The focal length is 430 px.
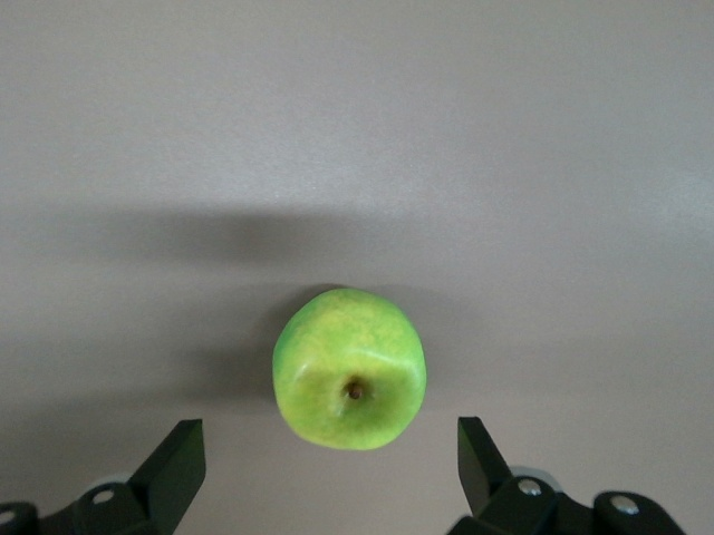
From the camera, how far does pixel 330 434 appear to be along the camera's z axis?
0.213 metres

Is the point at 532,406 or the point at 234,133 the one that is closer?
the point at 234,133

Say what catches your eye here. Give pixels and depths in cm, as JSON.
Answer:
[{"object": "apple", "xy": [348, 369], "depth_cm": 20.2}]

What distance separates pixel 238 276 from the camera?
0.829ft

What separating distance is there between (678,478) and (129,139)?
435 millimetres

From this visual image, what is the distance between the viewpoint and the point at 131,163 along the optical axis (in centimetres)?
23.6

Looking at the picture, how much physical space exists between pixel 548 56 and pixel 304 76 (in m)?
0.149

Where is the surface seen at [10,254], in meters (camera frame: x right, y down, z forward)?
(-0.191, -0.008, 0.234)

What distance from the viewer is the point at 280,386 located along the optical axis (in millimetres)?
213

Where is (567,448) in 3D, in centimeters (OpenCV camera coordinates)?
(14.6, 12.6, 30.0)

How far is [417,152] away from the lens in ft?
0.845

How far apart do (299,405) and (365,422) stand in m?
0.033

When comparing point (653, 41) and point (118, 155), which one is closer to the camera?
point (118, 155)

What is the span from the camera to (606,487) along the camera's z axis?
310mm

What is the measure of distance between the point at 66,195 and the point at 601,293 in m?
0.332

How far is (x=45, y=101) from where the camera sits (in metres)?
0.226

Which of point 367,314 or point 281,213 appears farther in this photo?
point 281,213

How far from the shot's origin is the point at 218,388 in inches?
10.25
